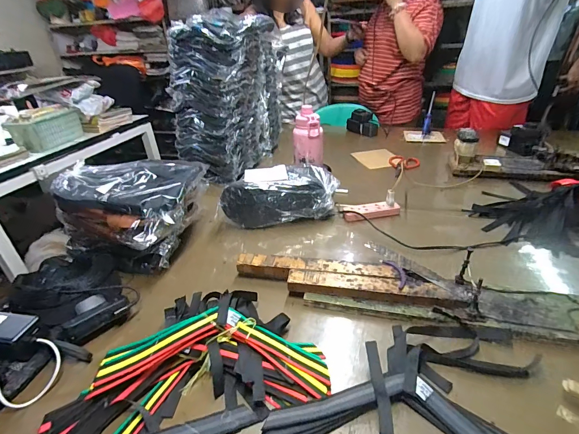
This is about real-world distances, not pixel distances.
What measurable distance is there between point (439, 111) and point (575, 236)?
5.844 feet

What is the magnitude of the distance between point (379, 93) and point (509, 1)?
0.60 meters

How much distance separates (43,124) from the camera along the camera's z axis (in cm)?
142.9

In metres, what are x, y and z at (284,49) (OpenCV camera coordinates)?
(-0.024, -0.733, 1.423)

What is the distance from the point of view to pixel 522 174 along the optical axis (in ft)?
3.35

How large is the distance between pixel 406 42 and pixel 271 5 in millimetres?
738

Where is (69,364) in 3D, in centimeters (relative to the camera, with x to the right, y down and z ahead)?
(-35.8, 24.1, 52.9)

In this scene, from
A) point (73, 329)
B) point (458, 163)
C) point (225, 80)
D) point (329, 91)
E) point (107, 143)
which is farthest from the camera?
point (329, 91)

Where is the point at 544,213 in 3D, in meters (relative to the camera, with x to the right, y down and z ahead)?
(0.619, -0.009, 0.790)

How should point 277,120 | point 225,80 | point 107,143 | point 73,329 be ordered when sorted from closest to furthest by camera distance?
point 73,329, point 225,80, point 277,120, point 107,143

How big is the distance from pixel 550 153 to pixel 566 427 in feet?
3.00

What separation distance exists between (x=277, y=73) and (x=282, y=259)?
1007 mm

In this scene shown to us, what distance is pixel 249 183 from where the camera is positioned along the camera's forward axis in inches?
31.78

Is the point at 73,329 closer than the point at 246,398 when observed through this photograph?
No

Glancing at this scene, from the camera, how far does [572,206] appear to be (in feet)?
2.49

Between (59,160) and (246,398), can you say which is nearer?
(246,398)

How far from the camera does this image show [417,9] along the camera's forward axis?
145.2 centimetres

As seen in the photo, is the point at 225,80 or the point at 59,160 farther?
the point at 59,160

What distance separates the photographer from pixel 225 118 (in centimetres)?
101.9

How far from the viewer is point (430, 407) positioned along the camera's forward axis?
1.411ft

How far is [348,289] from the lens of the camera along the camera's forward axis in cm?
59.0

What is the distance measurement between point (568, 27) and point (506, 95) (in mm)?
650

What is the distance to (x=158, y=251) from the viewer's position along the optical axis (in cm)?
67.0
